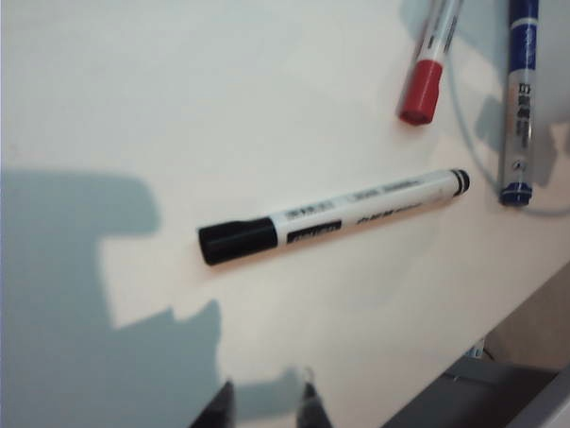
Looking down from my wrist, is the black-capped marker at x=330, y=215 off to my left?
Nope.

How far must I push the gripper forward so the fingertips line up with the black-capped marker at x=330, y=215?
About 109 mm.

